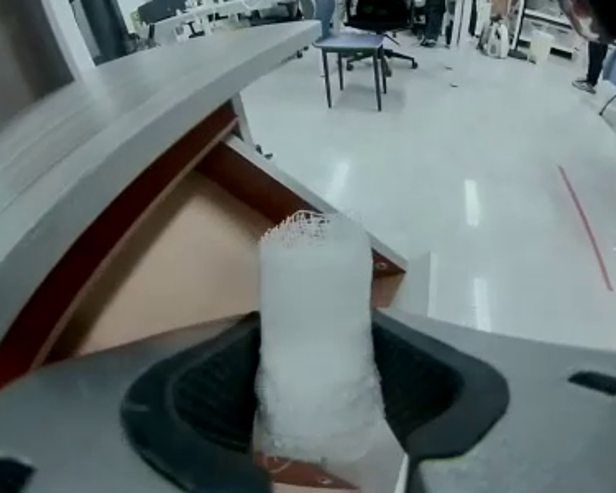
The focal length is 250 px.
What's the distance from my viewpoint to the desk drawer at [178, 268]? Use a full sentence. Relative to the camera, the desk drawer at [178, 268] sits at a depth of 7 inches.
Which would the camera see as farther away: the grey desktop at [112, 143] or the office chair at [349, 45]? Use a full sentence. As for the grey desktop at [112, 143] and the office chair at [349, 45], the farther away is the office chair.
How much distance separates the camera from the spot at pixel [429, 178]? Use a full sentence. In camera coordinates, the spot at pixel [429, 178] has a depth of 42 inches.
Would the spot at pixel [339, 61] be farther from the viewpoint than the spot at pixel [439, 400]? yes
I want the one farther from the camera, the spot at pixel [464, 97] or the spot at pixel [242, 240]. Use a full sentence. Of the spot at pixel [464, 97] and the spot at pixel [242, 240], the one with the larger depth is the spot at pixel [464, 97].
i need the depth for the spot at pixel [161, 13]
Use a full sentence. The range from the camera to the spot at pixel [161, 13] is 69 inches.
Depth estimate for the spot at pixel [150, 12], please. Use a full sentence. From the viewpoint of this photo, the spot at pixel [150, 12] is 69 inches away.
